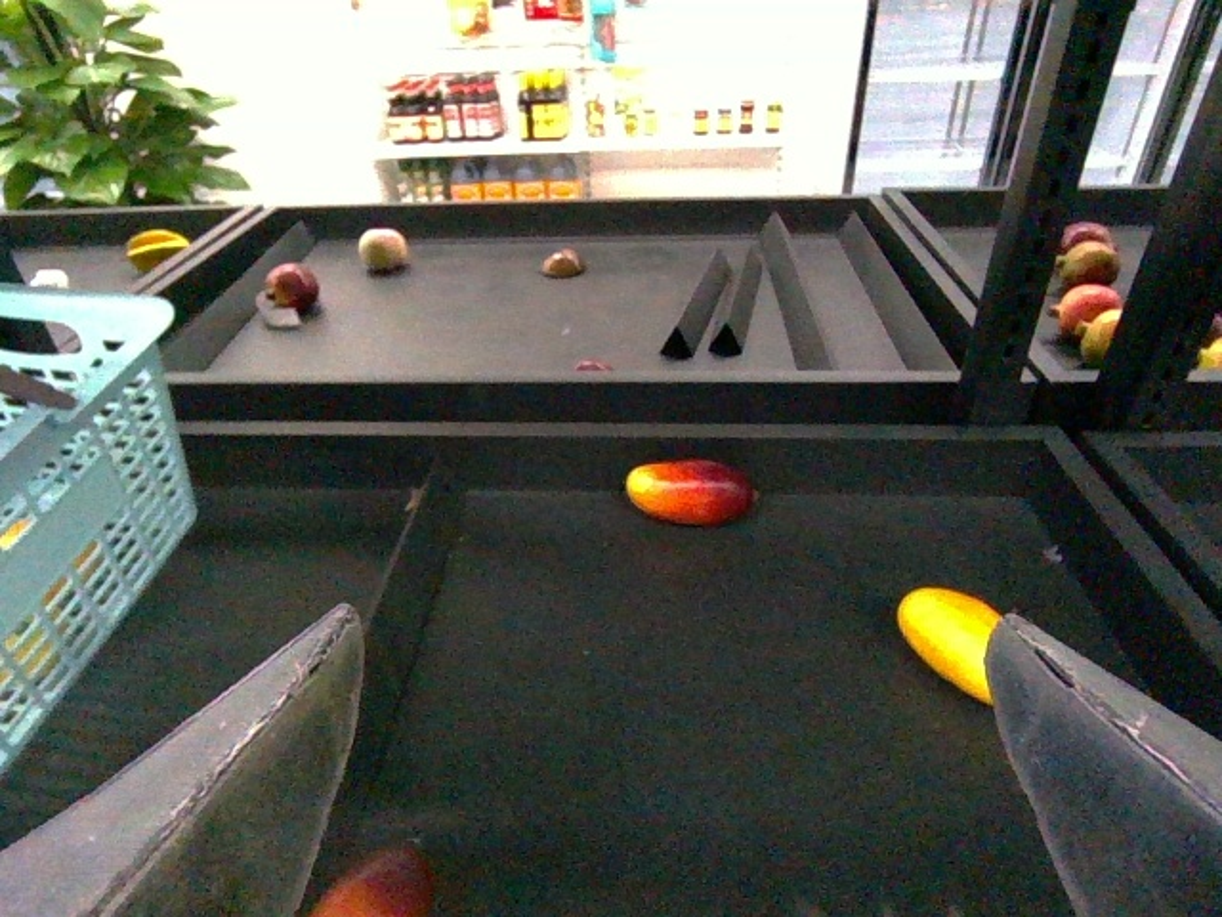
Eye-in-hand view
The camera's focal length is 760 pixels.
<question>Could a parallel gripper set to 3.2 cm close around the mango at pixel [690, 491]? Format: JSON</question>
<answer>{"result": false}</answer>
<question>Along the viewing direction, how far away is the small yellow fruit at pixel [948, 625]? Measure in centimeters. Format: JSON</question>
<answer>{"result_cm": 58.2}</answer>
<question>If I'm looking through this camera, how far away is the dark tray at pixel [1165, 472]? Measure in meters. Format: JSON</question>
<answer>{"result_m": 0.749}</answer>
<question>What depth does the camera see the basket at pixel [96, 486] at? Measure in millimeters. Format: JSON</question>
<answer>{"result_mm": 475}</answer>
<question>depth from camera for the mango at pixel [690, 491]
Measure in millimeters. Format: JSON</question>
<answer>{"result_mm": 741}</answer>
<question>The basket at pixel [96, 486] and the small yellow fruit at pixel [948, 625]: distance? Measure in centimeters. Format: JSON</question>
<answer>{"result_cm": 60.3}</answer>
